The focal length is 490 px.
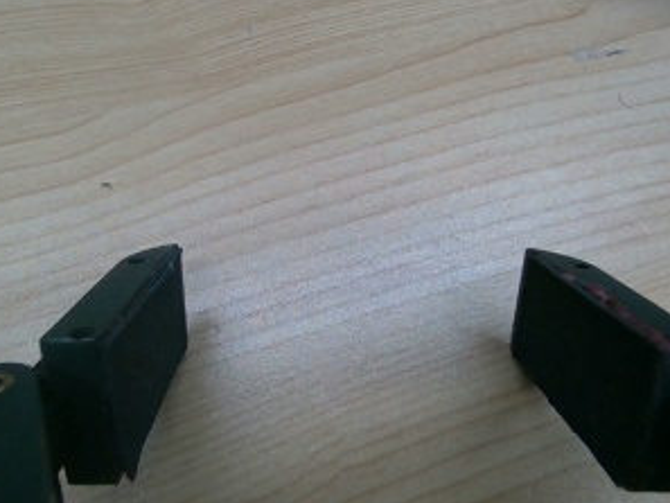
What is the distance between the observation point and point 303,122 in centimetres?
13.6

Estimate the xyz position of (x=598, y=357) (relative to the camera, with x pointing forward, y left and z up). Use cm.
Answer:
(6.9, -3.6, -1.5)

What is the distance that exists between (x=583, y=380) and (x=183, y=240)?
87mm

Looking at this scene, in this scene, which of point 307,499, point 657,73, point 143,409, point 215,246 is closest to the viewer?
point 143,409

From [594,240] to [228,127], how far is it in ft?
0.323

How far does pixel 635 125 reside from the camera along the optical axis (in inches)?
5.63

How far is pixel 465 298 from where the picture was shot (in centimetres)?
11.4

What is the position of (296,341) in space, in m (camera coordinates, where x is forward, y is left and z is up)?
(0.106, 0.009, -0.020)

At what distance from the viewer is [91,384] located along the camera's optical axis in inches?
2.30

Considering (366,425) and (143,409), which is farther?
(366,425)

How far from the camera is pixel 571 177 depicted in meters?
0.132

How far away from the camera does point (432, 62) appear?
0.496 feet

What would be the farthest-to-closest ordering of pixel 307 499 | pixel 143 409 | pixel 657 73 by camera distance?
pixel 657 73, pixel 307 499, pixel 143 409

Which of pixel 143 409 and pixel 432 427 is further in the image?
pixel 432 427

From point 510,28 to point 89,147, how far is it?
13.5 cm

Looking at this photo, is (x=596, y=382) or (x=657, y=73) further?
(x=657, y=73)

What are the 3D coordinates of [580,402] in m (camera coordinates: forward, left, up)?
(0.073, -0.036, -0.022)

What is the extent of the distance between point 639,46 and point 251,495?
172 millimetres

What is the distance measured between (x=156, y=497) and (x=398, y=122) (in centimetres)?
10.9

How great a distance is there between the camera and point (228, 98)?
0.456 ft

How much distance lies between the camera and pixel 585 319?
7.2 cm

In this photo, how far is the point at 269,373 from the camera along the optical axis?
0.337 ft

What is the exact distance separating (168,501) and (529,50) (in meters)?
0.158
